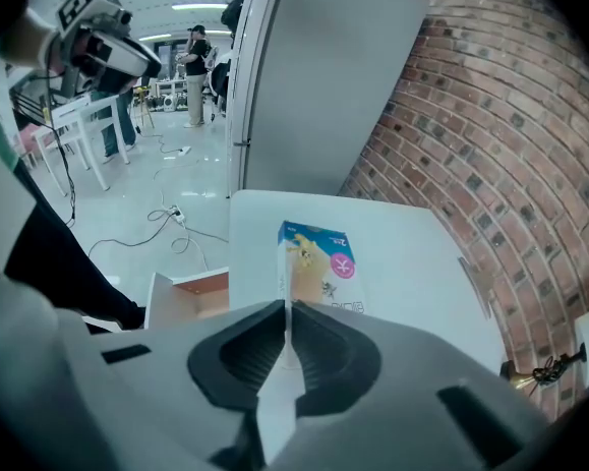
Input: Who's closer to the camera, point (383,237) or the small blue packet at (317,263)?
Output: the small blue packet at (317,263)
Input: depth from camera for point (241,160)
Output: 49.6cm
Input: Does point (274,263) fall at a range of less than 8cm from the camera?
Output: no
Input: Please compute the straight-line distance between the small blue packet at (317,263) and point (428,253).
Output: 28.6cm
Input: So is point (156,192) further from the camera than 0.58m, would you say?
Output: yes
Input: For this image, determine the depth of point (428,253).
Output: 26.7cm
